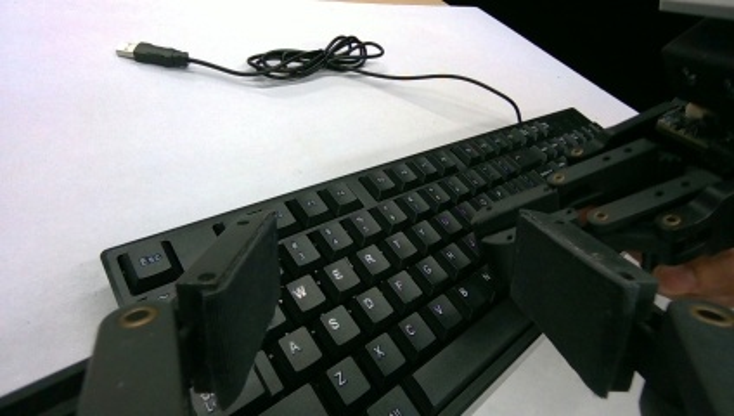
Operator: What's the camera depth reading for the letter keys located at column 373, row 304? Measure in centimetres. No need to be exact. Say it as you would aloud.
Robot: Sixteen centimetres.
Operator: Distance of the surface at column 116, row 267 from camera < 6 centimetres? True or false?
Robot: False.
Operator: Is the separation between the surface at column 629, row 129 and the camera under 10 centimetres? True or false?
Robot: False.
